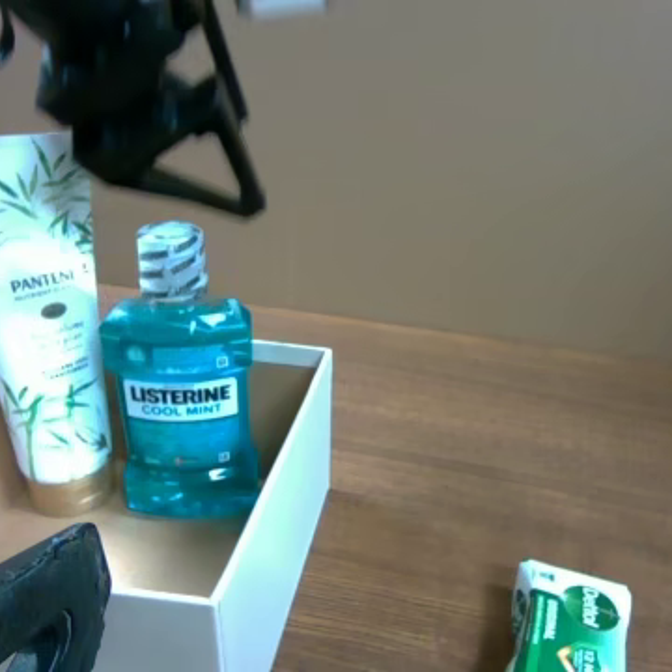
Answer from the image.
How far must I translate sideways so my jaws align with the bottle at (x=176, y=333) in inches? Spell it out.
Five inches left.
